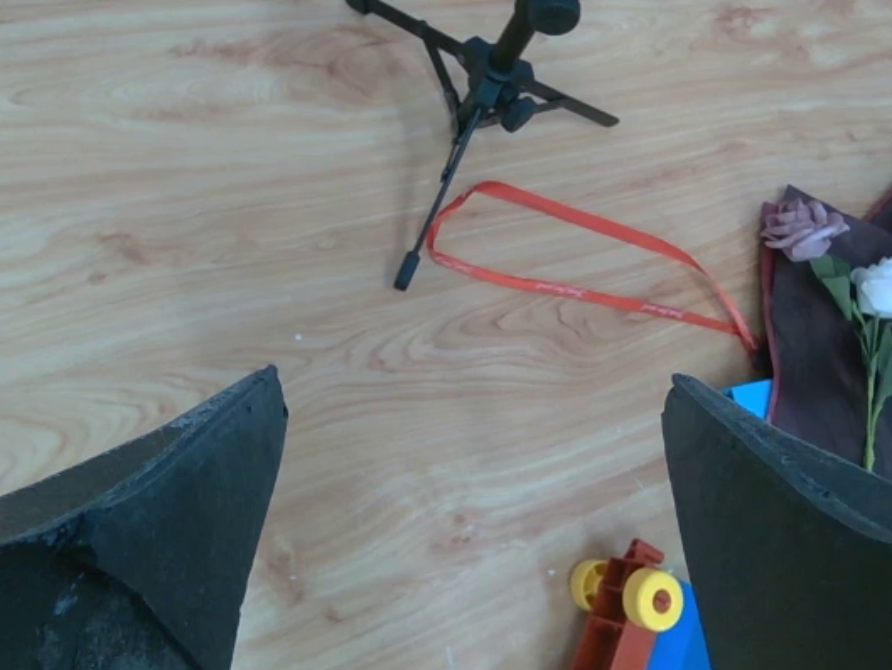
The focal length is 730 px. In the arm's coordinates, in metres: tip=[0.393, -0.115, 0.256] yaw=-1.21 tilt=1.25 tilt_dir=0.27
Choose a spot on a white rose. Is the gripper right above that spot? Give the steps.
White rose: pixel (891, 284)
Where the gripper would land: (343, 492)
Offset right in the image ≈ 0.343 m
Offset up in the image ≈ 0.142 m
Image right, in the arm's axes = (cos(yaw), sin(yaw)) = (cos(-1.21), sin(-1.21)) = (0.353, -0.936)
Image up, in the arm's axes = (-sin(yaw), cos(yaw)) = (0.936, 0.353)
Move = offset right * image right + offset up * image up = 0.343 * (0.353, -0.936) + 0.142 * (0.936, 0.353) = (0.254, -0.271) m
Target = tip + move = (0.393, -0.115) + (0.254, -0.271) = (0.647, -0.386) m
Distance to move = sqrt(0.254^2 + (-0.271)^2) = 0.371 m
Lined up (within 0.02 m)? 0.371 >= 0.02, so no
